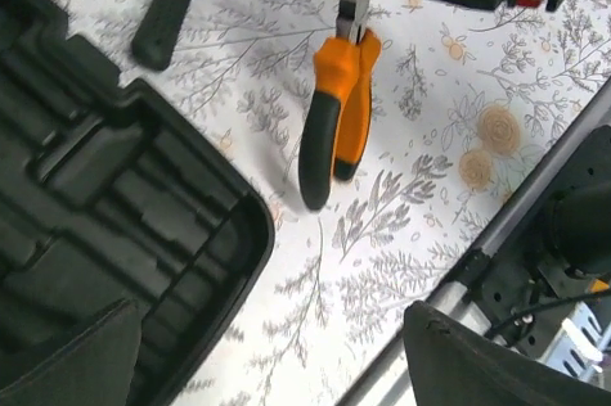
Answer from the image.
> Is the black dotted tool handle at (x=157, y=34) misaligned with the gripper's forward direction by a distance of more than 1.2 inches? (Y/N)
Y
> Given the fingertips' 4 inches straight-line range, does the black tool case at (x=40, y=192) lie in range? (Y/N)
N
